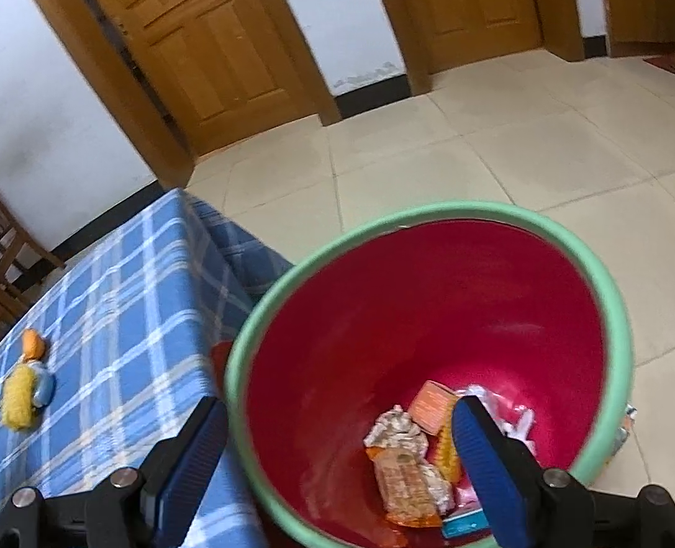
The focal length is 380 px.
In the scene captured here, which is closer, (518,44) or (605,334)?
(605,334)

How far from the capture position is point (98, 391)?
0.806 ft

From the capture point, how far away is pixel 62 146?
1.556 m

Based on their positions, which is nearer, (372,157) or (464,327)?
(464,327)

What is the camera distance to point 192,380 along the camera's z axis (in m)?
0.214

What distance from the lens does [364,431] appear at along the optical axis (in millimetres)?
374

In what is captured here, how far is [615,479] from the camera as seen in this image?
0.460 metres

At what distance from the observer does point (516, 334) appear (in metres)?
0.314

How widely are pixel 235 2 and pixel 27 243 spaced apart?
181.6 centimetres

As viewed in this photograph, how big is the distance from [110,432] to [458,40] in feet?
6.859

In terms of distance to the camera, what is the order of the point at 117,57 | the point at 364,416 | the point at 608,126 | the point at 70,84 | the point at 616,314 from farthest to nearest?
the point at 117,57 → the point at 70,84 → the point at 608,126 → the point at 364,416 → the point at 616,314

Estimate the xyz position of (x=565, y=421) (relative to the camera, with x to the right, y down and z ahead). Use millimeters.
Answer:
(205, 128, 278)

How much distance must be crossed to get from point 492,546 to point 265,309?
0.214 metres

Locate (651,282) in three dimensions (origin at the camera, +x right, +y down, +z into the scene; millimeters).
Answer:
(732, 3, 666)

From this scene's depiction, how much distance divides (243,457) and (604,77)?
1.998 m

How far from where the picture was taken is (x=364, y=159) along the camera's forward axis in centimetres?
139.9

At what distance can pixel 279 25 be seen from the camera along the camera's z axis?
1.360 meters

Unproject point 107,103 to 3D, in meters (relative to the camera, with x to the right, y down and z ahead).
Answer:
(-1.104, -0.848, 1.472)

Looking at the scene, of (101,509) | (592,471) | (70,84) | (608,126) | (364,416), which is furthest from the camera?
(70,84)

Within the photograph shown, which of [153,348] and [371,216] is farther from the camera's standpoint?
[371,216]

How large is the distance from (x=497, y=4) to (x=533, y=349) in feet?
6.580

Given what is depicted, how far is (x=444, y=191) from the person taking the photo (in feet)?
3.673

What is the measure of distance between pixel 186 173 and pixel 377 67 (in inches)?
45.37
